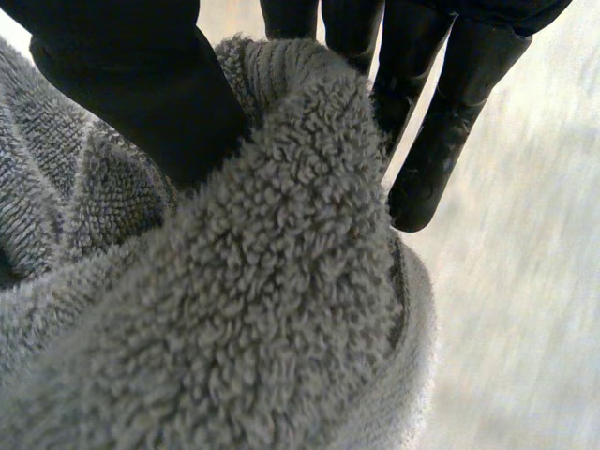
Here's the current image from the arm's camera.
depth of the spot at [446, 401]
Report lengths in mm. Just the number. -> 514
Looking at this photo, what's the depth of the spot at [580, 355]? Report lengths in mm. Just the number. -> 475
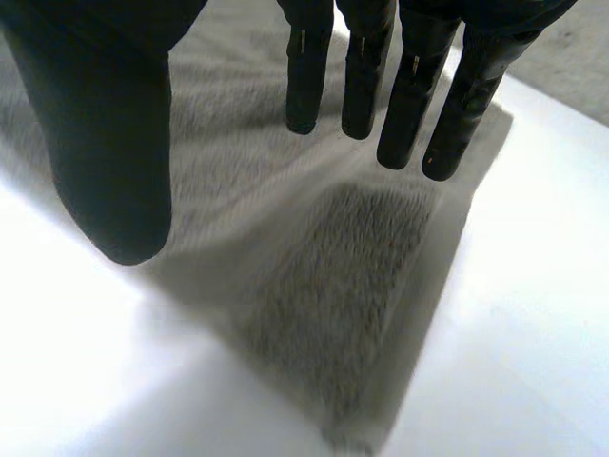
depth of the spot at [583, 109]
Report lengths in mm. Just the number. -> 542
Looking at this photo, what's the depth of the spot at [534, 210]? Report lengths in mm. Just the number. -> 307
